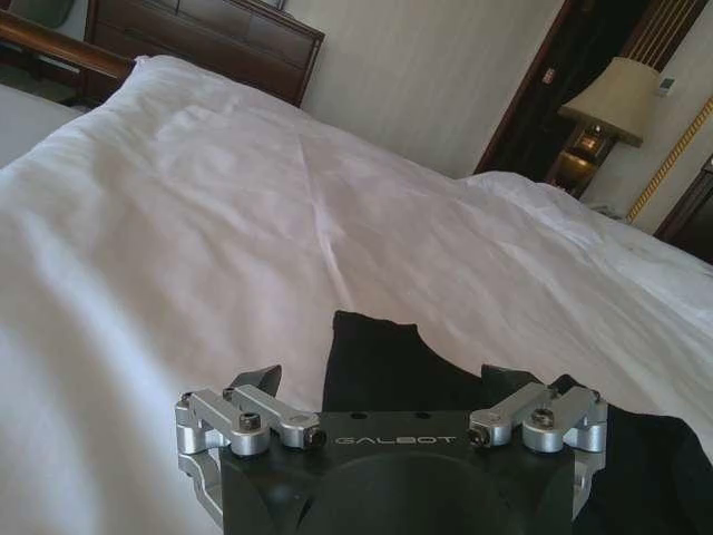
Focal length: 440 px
Question: Please compare point (67,439) and point (478,128) and say which is nearer to the camera.
Answer: point (67,439)

Question: Point (193,153) — depth? Answer in cm.
Answer: ~56.7 cm

Question: Compare the depth of point (615,439) and point (534,339). Which is farther?
Answer: point (534,339)

Question: Of point (685,223) and point (275,268), is the latter farther from the camera? (yes/no)
Answer: no

